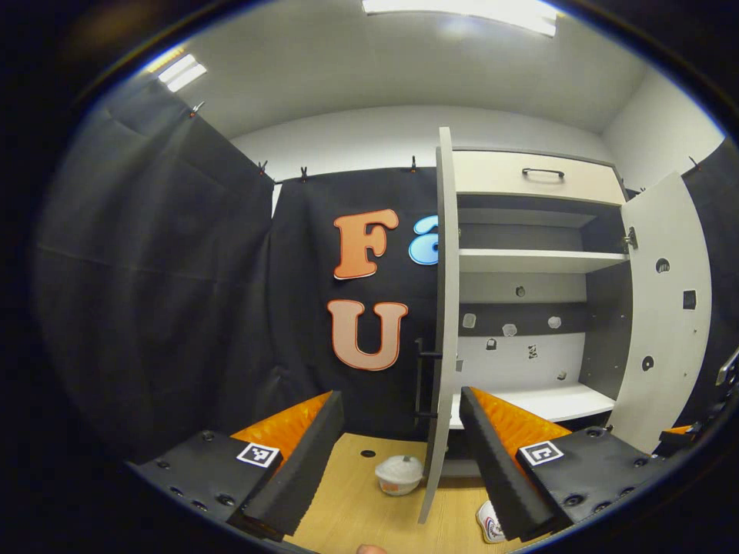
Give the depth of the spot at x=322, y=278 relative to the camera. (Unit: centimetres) 103 centimetres
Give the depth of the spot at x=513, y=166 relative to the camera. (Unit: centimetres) 47 centimetres
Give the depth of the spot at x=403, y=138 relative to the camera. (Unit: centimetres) 158 centimetres
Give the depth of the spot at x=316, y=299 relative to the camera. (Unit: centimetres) 103 centimetres
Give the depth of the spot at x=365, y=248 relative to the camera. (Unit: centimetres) 100 centimetres
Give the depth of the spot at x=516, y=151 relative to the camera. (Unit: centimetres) 47 centimetres
